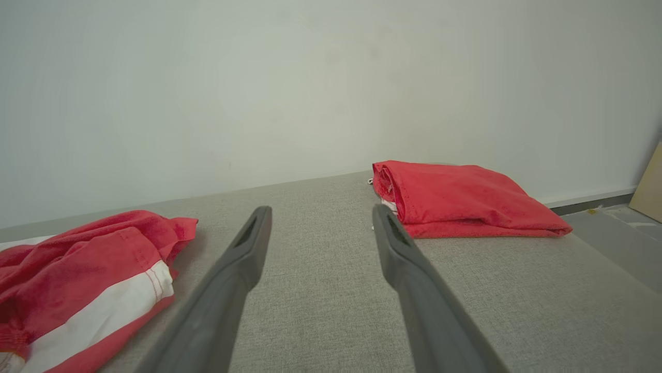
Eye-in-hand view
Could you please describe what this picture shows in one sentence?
Two dark gripper fingers reach over a grey fabric-like surface, with a loosely bunched red and white cloth on the left, a folded red cloth on the right, and a pale wall behind.
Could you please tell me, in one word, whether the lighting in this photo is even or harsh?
Even
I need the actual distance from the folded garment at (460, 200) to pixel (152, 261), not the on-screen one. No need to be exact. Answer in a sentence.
It comes to 332 mm.
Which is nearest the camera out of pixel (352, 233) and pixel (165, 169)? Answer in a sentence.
That's pixel (352, 233).
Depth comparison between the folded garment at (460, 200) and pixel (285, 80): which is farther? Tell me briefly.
pixel (285, 80)
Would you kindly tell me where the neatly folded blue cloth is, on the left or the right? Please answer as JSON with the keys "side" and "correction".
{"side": "right", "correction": "The neatly folded cloth is red, not blue."}
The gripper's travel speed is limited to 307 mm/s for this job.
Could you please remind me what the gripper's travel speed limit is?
The travel speed limit is 307 mm/s.
